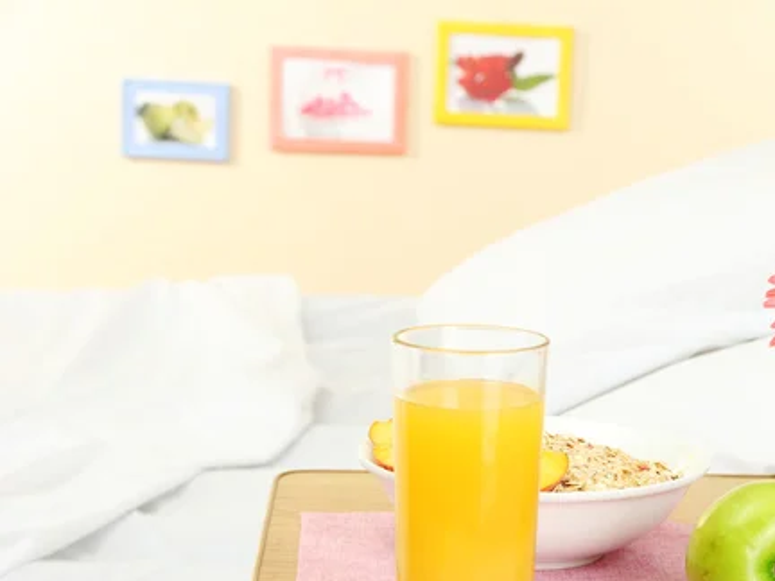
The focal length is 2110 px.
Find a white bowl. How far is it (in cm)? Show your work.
Position in the image: (598, 510)
Edge pixels: (390, 499), (705, 470)
Span in pixels = √((705 − 390)² + (499 − 470)²) = 316 px
Physical span ≈ 16.2 cm
Distance = focal length × physical span / span in pixels = 2110 × 16.2 / 316 = 108.2 cm
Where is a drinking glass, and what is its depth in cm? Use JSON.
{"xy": [465, 490], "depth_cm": 94.5}
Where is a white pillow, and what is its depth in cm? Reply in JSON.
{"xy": [659, 262], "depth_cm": 175.5}
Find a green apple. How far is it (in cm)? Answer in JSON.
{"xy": [770, 565], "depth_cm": 96.3}
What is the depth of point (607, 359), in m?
1.683
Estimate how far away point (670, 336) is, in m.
1.689
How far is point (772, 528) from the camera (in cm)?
95.6
